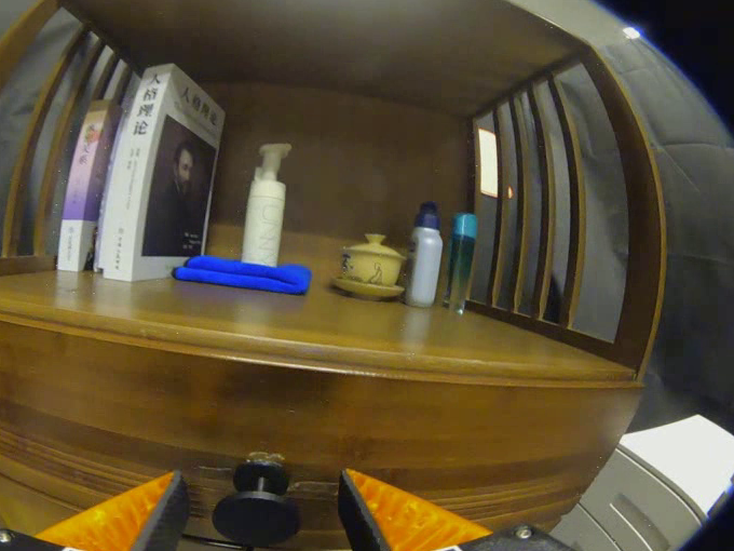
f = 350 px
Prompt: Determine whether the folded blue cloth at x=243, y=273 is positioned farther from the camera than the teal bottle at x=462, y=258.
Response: No.

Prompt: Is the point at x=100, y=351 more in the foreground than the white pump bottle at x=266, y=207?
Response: Yes.

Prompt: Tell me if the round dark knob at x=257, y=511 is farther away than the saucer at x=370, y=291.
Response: No.

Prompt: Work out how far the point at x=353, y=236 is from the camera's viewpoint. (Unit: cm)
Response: Around 52.6 cm.

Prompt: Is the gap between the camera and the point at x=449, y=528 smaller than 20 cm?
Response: Yes.

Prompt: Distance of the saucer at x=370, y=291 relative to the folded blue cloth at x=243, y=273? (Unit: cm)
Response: Around 14.0 cm.

